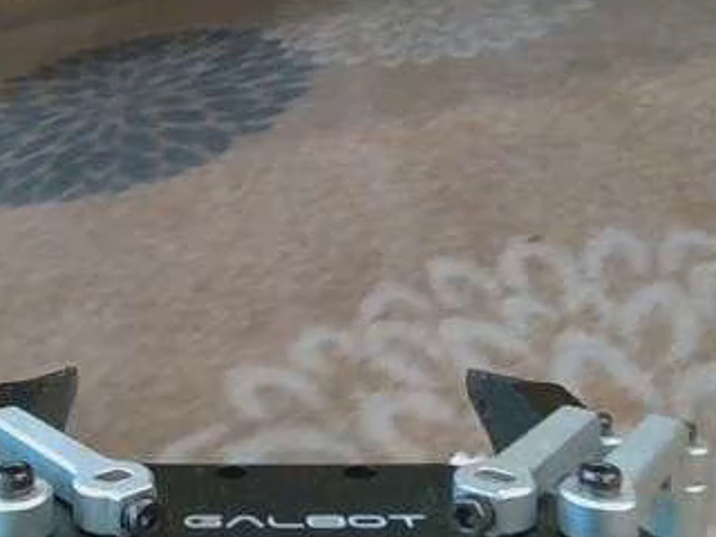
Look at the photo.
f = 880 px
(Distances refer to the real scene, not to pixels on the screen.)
Next, the distance between pixel (x=325, y=318) and pixel (x=441, y=148). 20.0 cm.
Next, the distance between pixel (x=238, y=240) and pixel (x=34, y=296). 13.8 cm.
Next, the distance between pixel (x=345, y=426) and pixel (x=312, y=148). 29.5 cm.
